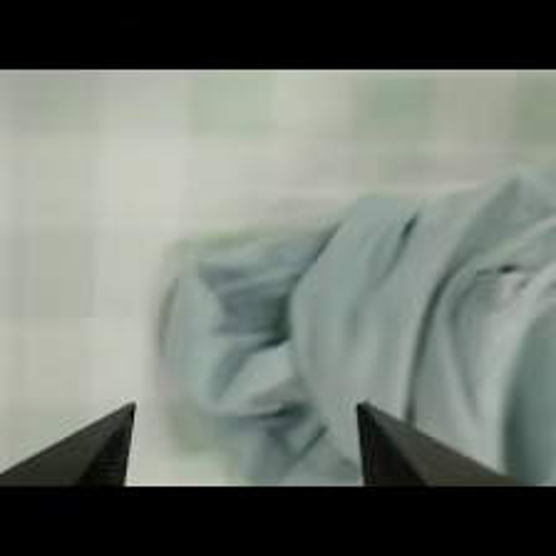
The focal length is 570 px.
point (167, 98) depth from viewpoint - 28 cm.
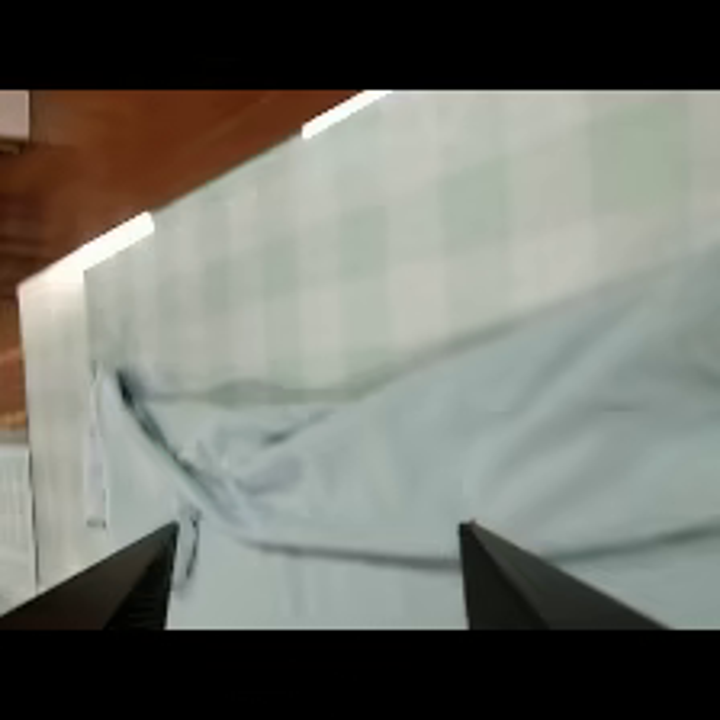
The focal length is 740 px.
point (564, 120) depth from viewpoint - 29 cm.
